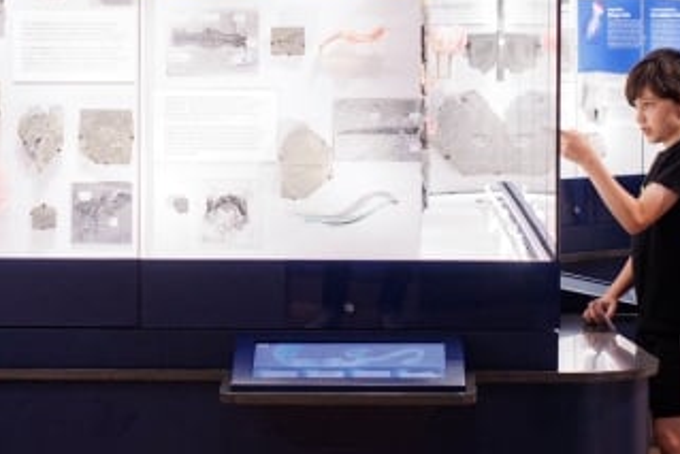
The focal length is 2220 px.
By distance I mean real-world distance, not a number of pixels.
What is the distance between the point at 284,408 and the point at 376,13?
907 millimetres

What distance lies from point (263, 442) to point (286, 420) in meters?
0.07

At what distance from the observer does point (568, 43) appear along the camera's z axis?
729 centimetres

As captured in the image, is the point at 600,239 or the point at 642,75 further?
the point at 600,239

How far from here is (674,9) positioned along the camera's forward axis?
7.60m

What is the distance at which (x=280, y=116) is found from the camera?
4.99m

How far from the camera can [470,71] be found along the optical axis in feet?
16.2

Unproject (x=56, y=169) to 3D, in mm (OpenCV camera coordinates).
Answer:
(-639, -129, 4989)

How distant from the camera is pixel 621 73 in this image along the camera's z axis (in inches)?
295

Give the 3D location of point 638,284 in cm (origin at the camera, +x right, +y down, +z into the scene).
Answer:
(73, 14, 546)

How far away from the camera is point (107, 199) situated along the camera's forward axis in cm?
500

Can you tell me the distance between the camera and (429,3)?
499cm

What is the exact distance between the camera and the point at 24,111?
16.3ft

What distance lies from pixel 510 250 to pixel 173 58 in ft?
2.87

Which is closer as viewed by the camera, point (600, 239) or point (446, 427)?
point (446, 427)

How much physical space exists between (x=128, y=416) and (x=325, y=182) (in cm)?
69

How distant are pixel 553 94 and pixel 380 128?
39 cm

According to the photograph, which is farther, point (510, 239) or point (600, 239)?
point (600, 239)

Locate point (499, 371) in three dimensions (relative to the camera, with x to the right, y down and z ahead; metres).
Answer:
(0.35, 0.32, 4.97)

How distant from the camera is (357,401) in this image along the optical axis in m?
4.68

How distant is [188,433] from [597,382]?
917 millimetres
